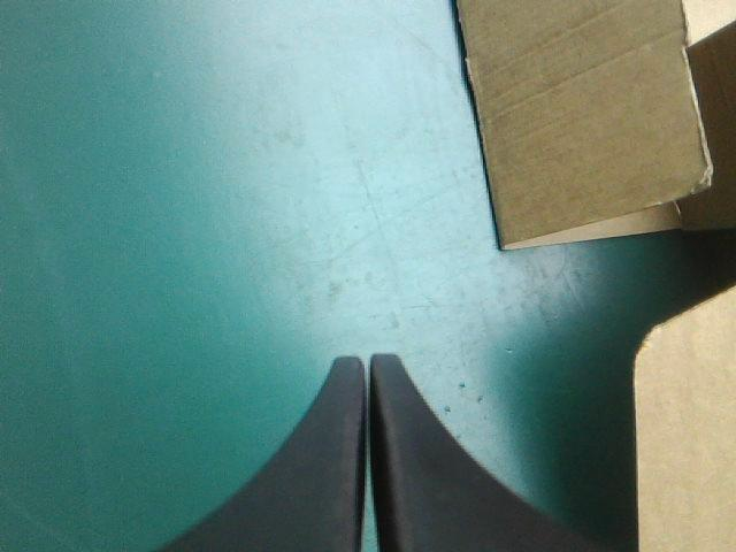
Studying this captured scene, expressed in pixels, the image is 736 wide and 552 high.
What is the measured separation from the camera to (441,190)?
292 millimetres

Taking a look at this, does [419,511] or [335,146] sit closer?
[419,511]

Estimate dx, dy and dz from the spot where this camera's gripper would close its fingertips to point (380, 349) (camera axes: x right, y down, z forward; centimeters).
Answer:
(0.6, 1.7, 15.3)

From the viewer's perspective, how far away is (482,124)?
300 mm

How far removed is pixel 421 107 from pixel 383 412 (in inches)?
9.11

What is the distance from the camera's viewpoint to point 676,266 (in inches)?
11.81

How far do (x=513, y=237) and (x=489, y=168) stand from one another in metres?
0.039

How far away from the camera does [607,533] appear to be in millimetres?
270

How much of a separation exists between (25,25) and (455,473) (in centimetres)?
30.4

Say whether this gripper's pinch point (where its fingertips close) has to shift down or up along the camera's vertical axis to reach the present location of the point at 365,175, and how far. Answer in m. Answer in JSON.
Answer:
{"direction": "up", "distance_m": 0.068}

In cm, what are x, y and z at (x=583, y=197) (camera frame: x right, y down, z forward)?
(9.9, -2.3, 25.8)

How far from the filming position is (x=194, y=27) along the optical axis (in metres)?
0.291

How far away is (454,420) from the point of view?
0.890 ft

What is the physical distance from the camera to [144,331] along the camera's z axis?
26.1 cm

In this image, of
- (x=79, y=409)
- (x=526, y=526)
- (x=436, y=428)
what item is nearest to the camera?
(x=526, y=526)

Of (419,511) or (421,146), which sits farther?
(421,146)

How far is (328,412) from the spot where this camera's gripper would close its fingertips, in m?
0.030

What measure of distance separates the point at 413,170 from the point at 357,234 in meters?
0.045

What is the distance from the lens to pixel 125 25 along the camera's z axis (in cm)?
28.6

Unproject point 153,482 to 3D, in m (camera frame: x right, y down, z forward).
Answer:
(-0.091, 0.102, 0.250)

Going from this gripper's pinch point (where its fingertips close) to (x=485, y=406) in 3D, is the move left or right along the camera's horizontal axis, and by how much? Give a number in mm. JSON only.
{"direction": "right", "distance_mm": 57}

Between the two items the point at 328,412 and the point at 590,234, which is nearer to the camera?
the point at 328,412

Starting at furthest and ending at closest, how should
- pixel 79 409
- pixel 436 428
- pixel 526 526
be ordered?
pixel 79 409 > pixel 436 428 > pixel 526 526

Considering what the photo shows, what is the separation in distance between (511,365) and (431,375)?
4.0 centimetres

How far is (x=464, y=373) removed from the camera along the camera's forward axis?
276 mm

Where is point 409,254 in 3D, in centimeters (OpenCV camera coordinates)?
(2.3, 0.3, 28.3)
